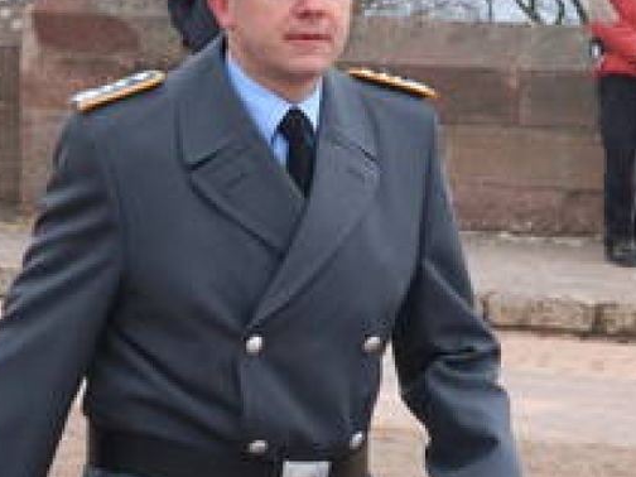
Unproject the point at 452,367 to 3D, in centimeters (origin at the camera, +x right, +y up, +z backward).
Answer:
(20, -19, -527)

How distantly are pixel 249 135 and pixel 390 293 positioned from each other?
317 mm

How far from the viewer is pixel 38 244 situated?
506 cm

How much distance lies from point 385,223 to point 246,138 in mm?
259

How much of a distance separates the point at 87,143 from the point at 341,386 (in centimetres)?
51

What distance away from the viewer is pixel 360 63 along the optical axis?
600 inches

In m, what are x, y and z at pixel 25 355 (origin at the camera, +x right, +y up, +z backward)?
(-0.42, -0.17, -5.01)

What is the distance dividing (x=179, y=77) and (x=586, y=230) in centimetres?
1014

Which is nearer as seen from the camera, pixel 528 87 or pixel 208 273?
pixel 208 273

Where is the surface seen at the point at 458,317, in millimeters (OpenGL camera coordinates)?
(211, -119, -5269)

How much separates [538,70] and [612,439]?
14.1ft

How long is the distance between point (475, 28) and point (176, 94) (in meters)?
10.2

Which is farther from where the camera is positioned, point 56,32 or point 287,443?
point 56,32

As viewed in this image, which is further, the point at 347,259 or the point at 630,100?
the point at 630,100

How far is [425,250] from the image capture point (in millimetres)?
5271

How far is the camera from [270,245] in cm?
508

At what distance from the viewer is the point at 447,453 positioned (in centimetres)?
522

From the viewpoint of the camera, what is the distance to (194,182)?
5.06 m

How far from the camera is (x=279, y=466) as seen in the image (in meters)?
5.03

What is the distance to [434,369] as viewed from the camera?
5266 mm

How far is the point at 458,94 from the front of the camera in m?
15.2
